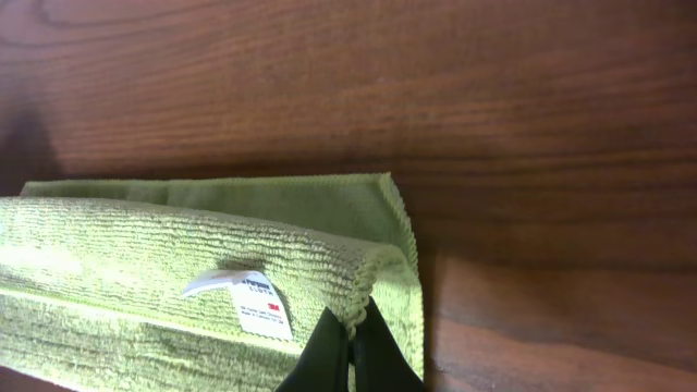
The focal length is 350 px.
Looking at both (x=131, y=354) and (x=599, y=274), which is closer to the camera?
(x=599, y=274)

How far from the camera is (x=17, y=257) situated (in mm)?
222

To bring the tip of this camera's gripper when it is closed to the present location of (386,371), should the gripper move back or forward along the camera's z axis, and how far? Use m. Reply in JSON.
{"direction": "back", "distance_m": 0.037}

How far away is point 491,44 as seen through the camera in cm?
14.8

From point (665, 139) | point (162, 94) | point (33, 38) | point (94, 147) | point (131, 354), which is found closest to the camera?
point (665, 139)

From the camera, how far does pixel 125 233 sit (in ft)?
0.56

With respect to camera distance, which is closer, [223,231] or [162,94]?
[223,231]

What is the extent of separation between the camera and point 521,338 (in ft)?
0.42

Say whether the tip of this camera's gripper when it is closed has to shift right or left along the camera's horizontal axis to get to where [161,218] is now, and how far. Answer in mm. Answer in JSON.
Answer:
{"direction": "left", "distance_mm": 83}

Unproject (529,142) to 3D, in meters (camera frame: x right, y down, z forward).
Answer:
(0.072, -0.020, 0.137)

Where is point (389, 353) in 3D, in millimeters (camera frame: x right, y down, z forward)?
(8, 29, 63)

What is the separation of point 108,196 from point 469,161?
0.22m

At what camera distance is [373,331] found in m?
0.07

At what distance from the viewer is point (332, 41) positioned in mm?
180

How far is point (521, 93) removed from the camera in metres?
0.14

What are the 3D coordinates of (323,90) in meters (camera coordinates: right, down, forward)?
(-0.011, -0.052, 0.178)

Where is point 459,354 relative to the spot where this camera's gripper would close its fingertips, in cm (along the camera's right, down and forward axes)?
(4.5, 2.8, 4.3)

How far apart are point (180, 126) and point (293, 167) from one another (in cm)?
8.8

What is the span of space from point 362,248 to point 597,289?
87 mm

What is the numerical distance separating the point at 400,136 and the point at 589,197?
76mm

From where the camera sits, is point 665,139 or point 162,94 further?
point 162,94

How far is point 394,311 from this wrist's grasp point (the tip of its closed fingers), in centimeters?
5.4

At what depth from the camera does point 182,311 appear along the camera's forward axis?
178 mm

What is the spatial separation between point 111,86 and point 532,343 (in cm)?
29.4

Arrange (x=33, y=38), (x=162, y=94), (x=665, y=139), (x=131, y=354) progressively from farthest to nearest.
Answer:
1. (x=33, y=38)
2. (x=162, y=94)
3. (x=131, y=354)
4. (x=665, y=139)

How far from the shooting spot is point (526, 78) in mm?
141

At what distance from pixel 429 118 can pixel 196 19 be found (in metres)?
0.17
